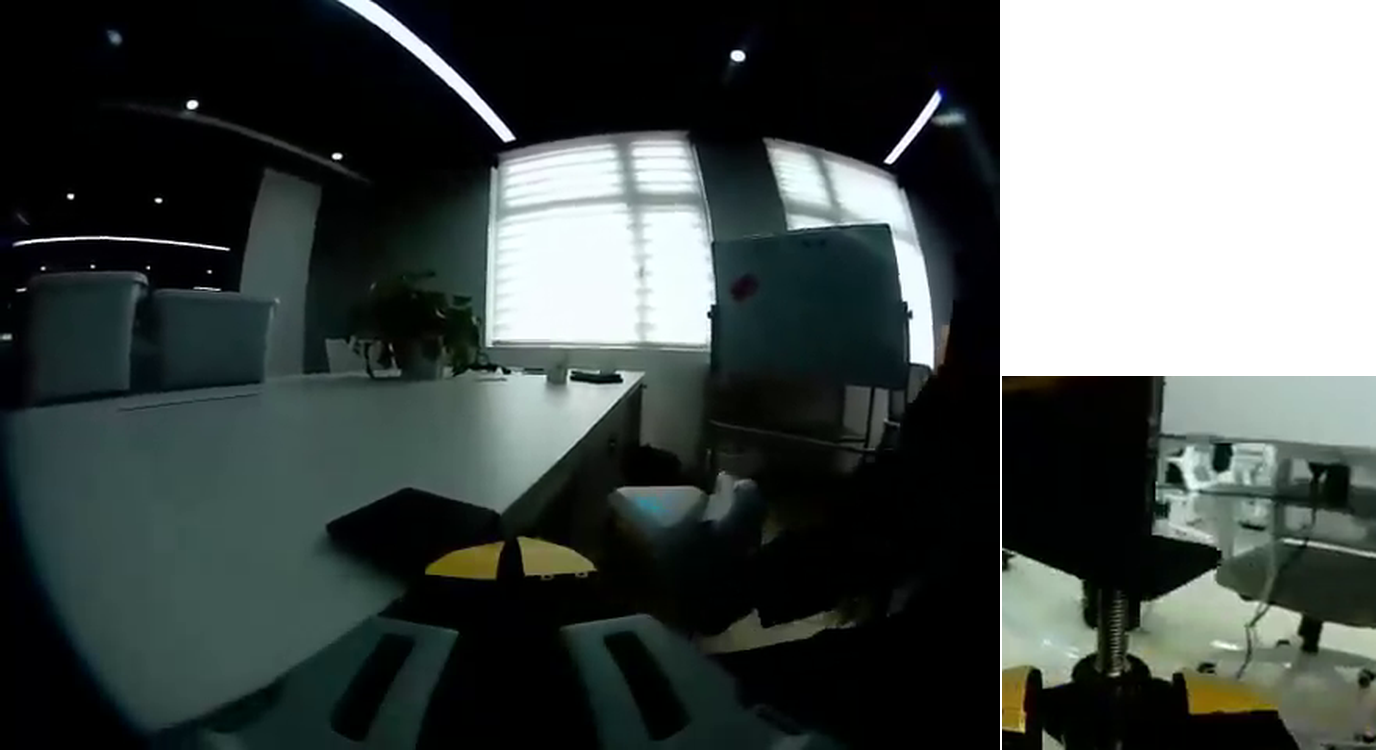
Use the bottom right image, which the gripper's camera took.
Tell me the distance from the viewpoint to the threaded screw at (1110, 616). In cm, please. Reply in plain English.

9.3 cm or so.

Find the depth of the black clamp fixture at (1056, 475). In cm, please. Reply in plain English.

It's roughly 6.4 cm from the lens.

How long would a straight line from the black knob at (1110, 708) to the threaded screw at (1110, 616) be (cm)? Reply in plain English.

Estimated: 2.3 cm.

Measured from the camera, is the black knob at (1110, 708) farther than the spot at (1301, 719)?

No.

